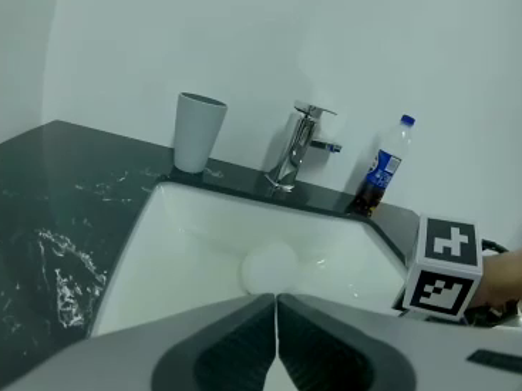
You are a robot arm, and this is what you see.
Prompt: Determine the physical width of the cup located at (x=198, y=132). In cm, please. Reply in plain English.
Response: To grasp the cup located at (x=198, y=132), the gripper must open about 6.9 centimetres.

